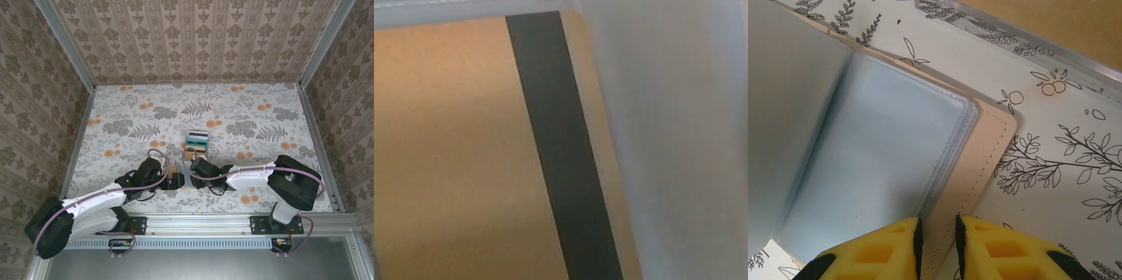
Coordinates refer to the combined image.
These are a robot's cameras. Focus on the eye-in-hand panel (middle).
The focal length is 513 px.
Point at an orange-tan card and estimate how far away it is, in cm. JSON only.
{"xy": [425, 241], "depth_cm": 10.1}
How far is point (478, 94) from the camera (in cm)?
10.9
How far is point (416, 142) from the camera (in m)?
0.10
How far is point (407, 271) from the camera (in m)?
0.10
